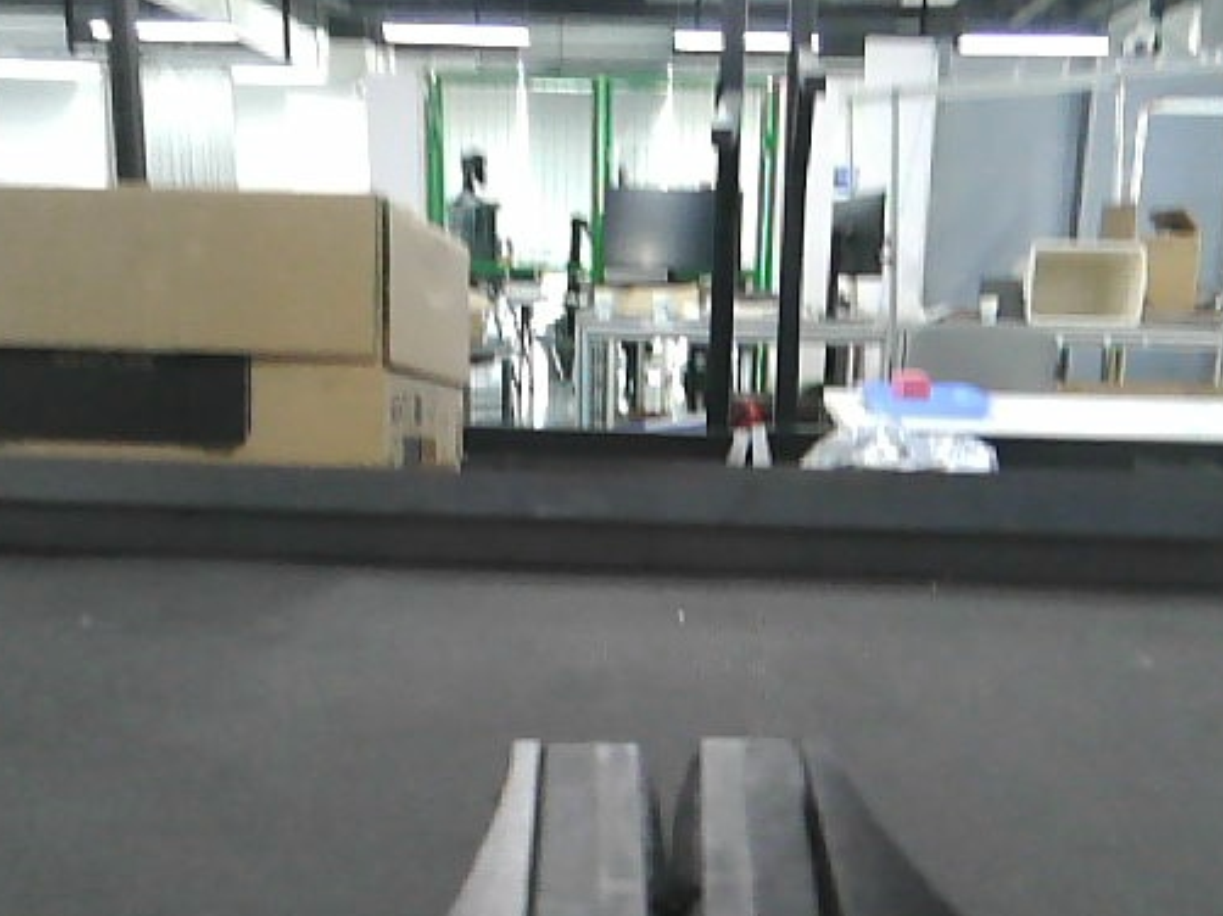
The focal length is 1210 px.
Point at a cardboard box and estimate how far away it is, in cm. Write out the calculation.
Location: (274, 276)
Edges: (172, 352), (184, 192)
Size in the image = sqrt((184 - 172)^2 + (352 - 192)^2) = 160 px
Real size ≈ 12.5 cm
Distance = focal length * real size / size in the image = 1210 * 12.5 / 160 = 94.5 cm
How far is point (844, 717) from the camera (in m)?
0.648
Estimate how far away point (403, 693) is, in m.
0.681
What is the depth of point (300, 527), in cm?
95.3
